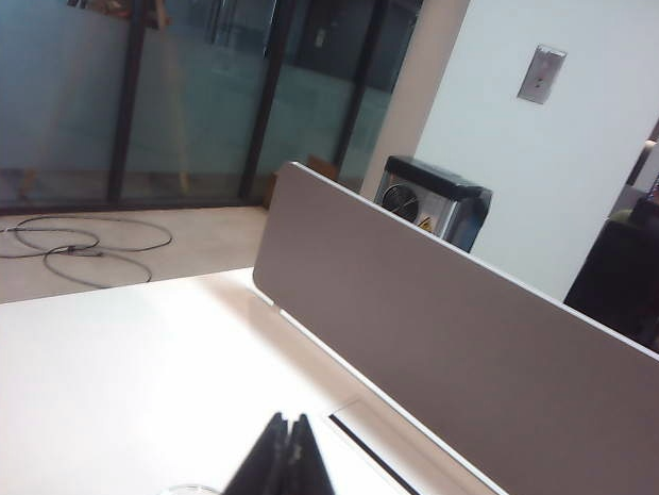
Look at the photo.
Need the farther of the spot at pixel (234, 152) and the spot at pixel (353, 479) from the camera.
The spot at pixel (234, 152).

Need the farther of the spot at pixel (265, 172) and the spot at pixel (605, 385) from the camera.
The spot at pixel (265, 172).

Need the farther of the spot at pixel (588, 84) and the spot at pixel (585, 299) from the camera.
The spot at pixel (585, 299).

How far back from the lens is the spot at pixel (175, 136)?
Approximately 346 cm.

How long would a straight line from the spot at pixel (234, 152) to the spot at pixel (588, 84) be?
Approximately 259 cm.

